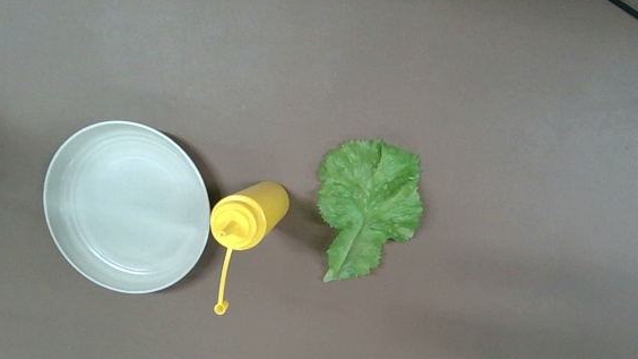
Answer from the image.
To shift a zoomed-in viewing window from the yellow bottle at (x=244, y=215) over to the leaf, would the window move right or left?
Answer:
Right
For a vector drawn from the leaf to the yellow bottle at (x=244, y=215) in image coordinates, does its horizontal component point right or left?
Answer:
Left
